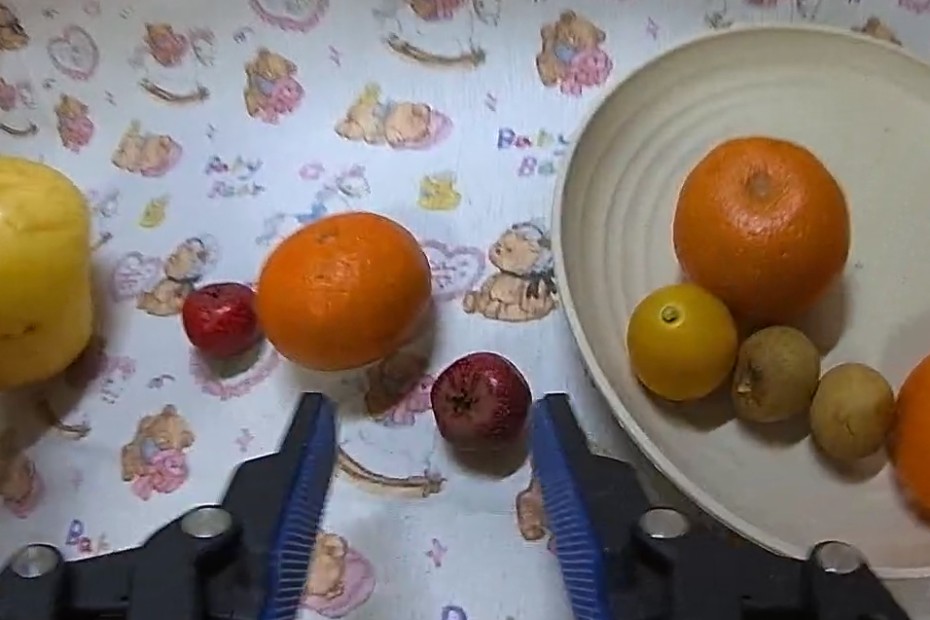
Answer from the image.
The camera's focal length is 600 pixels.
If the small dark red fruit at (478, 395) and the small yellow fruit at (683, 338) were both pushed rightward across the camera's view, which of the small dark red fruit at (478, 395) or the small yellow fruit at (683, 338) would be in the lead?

The small yellow fruit

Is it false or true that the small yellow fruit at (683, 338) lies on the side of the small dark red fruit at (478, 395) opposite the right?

False

